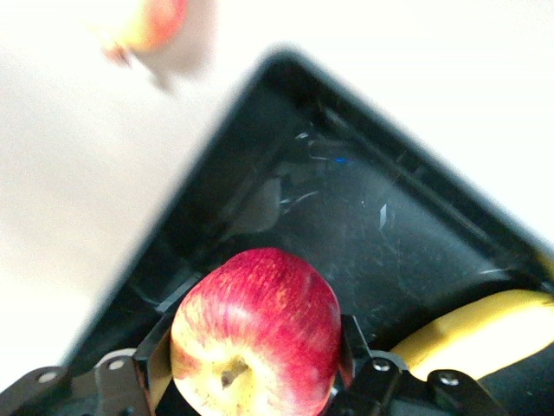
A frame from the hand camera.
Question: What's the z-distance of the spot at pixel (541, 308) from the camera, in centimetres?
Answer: 19.8

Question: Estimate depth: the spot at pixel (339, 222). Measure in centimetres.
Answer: 24.1

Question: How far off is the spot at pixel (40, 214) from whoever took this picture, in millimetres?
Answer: 300

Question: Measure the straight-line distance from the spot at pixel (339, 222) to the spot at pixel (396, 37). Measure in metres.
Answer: 0.126

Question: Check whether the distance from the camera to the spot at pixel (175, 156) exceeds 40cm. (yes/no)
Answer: no

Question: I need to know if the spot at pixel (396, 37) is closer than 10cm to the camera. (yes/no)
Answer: no

